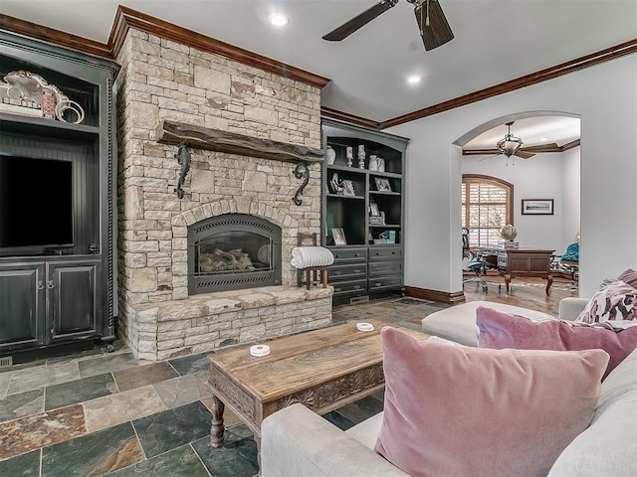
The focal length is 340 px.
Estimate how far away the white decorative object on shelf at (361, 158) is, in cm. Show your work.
Edge pixels: (361, 144), (361, 169)
Physical size ~ 37.5 cm
Apparent size = 169 - 144 = 25 px
Distance from the camera = focal length * physical size / apparent size = 340 * 37.5 / 25 = 510.0 cm
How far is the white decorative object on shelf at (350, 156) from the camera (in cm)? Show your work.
Edge pixels: (349, 146), (350, 167)
Physical size ~ 32.0 cm
Apparent size = sqrt((350 - 349)**2 + (167 - 146)**2) = 21 px
Distance from the camera = focal length * physical size / apparent size = 340 * 32.0 / 21 = 518.1 cm
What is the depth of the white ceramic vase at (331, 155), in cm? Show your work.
Edge pixels: (330, 145), (330, 165)
Physical size ~ 28.2 cm
Apparent size = 165 - 145 = 20 px
Distance from the camera = focal length * physical size / apparent size = 340 * 28.2 / 20 = 479.4 cm
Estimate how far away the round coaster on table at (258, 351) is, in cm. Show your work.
Edge pixels: (249, 350), (270, 350)
Physical size ~ 11.2 cm
Apparent size = 270 - 249 = 21 px
Distance from the camera = focal length * physical size / apparent size = 340 * 11.2 / 21 = 181.3 cm
